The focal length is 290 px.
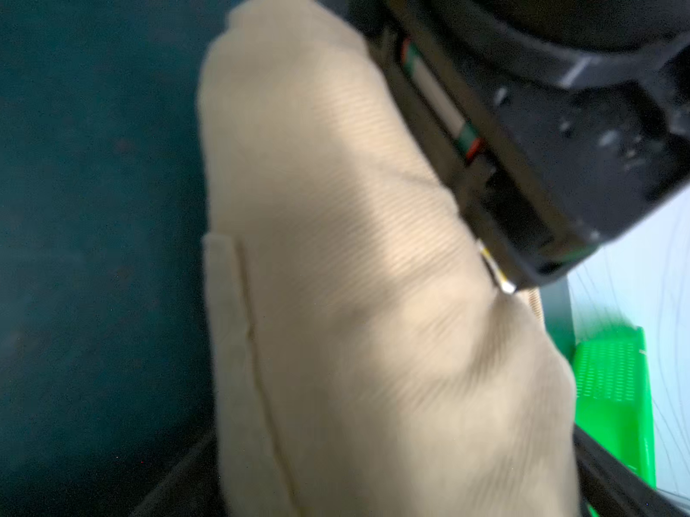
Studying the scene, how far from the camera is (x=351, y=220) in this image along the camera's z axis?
2.48 inches

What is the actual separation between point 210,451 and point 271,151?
73 millimetres

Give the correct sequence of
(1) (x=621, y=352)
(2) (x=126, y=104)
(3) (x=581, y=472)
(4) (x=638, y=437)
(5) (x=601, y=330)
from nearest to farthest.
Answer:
(3) (x=581, y=472), (2) (x=126, y=104), (4) (x=638, y=437), (1) (x=621, y=352), (5) (x=601, y=330)

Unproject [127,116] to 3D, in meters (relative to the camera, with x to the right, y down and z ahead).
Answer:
(-0.062, -0.038, 0.089)

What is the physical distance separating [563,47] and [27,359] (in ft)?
0.449

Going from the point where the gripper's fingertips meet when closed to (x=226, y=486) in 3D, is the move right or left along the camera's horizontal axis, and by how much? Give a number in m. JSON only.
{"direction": "left", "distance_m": 0.038}

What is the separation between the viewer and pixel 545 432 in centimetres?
6.3

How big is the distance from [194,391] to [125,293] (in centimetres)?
3.4

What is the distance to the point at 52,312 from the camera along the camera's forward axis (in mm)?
78

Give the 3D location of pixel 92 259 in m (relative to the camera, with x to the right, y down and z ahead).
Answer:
(-0.066, 0.000, 0.083)

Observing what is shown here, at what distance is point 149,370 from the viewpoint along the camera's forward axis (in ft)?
0.293

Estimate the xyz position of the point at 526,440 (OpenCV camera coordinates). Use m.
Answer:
(0.040, 0.037, 0.061)

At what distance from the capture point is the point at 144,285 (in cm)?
8.9

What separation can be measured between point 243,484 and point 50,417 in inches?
1.94

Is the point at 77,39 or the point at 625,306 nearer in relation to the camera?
the point at 77,39

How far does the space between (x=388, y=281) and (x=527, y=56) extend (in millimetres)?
56

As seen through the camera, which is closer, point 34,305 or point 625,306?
point 34,305

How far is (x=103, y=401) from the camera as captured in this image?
8.3 centimetres

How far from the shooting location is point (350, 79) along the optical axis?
69mm

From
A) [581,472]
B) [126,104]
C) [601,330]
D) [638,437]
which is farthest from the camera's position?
[601,330]

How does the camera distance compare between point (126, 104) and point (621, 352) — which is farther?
point (621, 352)

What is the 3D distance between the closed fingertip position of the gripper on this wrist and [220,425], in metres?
0.046

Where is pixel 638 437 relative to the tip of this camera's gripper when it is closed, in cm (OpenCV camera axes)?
(32.9, 14.4, 21.1)

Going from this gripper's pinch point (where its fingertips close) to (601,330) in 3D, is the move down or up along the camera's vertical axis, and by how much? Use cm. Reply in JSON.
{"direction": "down", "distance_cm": 7.2}

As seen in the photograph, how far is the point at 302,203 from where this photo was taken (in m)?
0.066

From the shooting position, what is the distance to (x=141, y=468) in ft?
0.284

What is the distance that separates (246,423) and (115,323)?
47 mm
